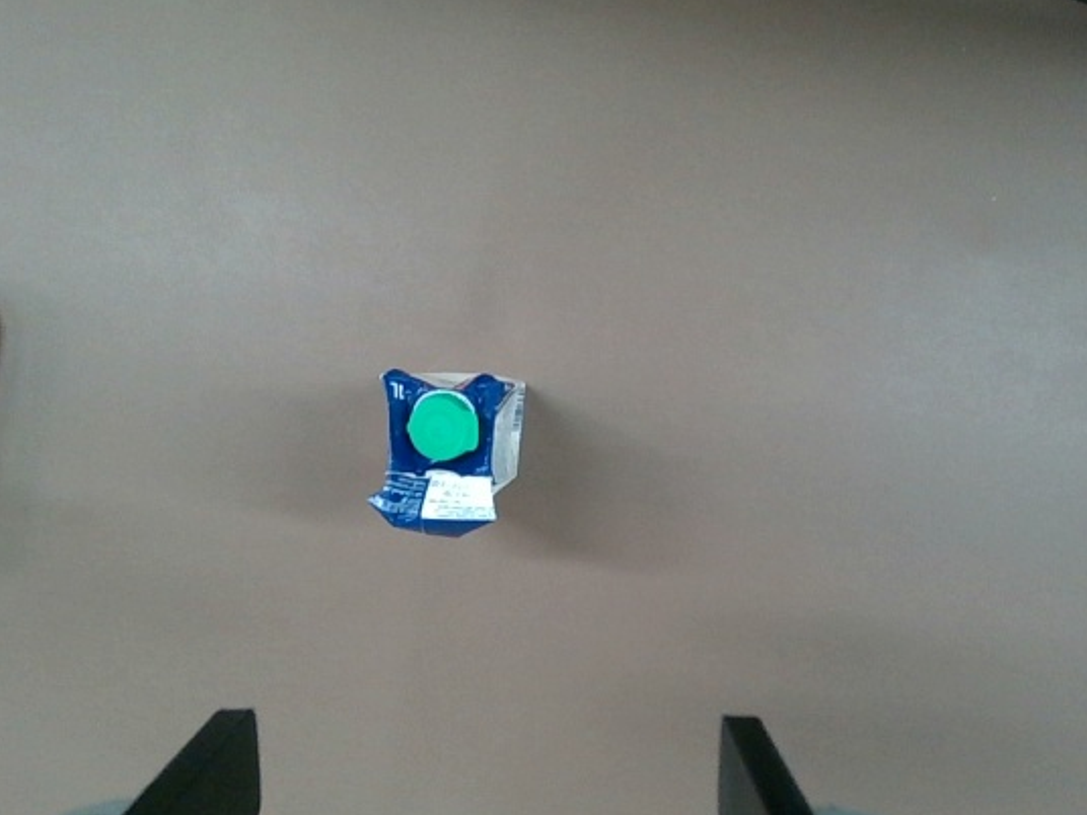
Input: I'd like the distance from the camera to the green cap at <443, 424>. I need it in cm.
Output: 37.7 centimeters
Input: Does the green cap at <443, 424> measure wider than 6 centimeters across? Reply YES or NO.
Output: NO
